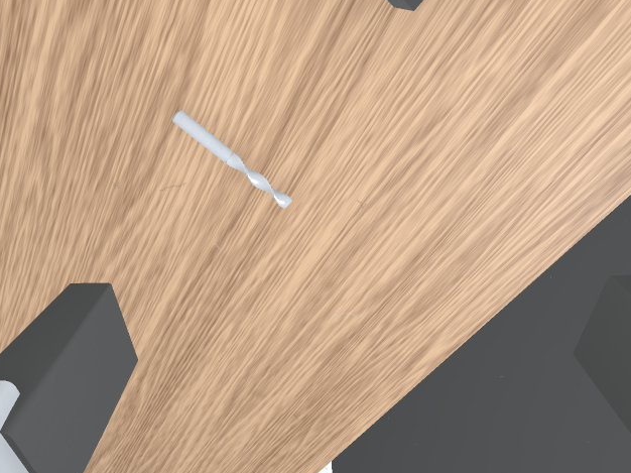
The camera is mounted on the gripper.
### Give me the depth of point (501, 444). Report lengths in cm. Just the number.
57.9

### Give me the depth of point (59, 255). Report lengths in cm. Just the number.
19.6

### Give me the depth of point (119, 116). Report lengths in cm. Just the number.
16.0

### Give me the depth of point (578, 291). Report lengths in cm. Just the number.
58.2

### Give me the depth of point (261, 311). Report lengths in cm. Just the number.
21.4

